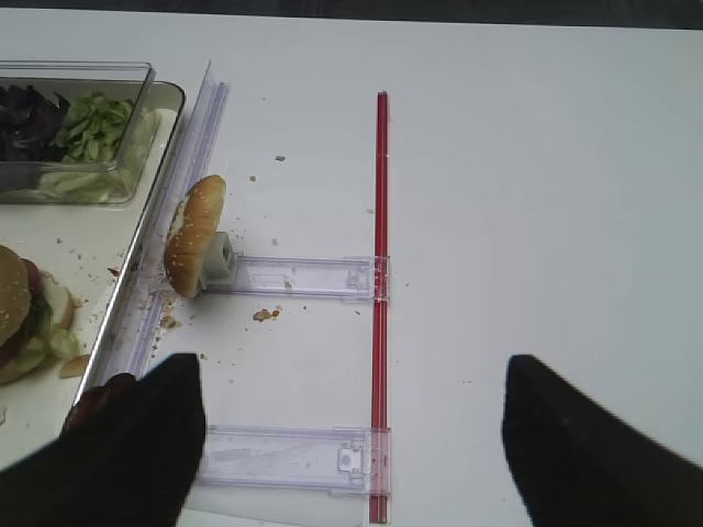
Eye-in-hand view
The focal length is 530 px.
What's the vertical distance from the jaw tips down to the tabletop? 23 cm
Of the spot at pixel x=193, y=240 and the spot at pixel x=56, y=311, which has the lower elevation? The spot at pixel x=56, y=311
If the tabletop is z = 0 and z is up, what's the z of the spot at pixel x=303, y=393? 0 cm
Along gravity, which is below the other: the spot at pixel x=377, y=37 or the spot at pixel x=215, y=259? The spot at pixel x=377, y=37
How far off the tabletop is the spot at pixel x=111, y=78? 4 cm
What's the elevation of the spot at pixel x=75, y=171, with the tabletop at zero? 3 cm
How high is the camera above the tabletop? 34 cm
